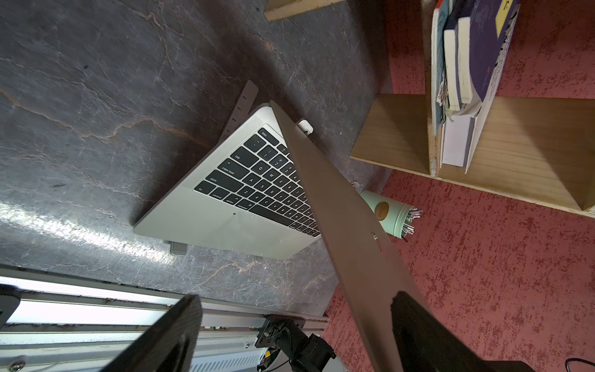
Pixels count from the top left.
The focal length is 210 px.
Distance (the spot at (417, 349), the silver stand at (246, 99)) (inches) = 12.0
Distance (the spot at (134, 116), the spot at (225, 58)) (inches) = 5.0
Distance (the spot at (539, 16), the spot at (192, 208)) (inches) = 27.4
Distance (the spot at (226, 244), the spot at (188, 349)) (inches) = 9.6
